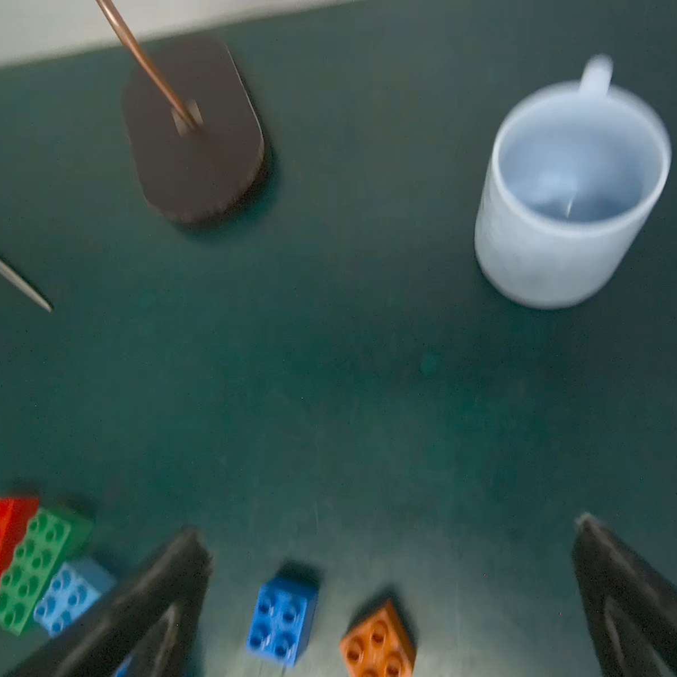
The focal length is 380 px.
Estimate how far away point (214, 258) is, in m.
0.34
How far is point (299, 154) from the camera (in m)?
0.36
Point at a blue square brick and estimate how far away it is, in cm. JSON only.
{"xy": [280, 626], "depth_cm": 22.5}
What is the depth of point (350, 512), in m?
0.26
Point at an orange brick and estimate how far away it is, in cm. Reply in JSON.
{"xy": [374, 647], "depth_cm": 22.1}
